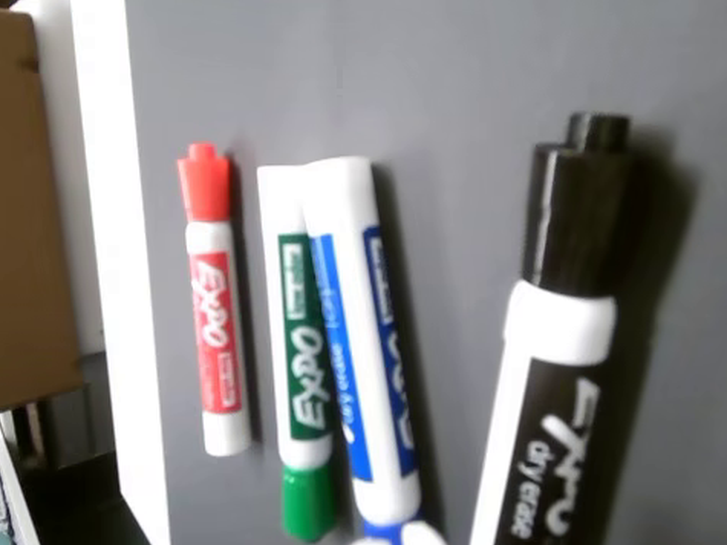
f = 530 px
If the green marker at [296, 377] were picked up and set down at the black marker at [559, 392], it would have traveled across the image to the right.
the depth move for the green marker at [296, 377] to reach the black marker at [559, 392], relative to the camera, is closer
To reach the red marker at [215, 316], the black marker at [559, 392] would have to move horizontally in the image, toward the left.
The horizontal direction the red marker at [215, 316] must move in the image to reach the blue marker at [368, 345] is right.
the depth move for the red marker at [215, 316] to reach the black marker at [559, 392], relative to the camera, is closer
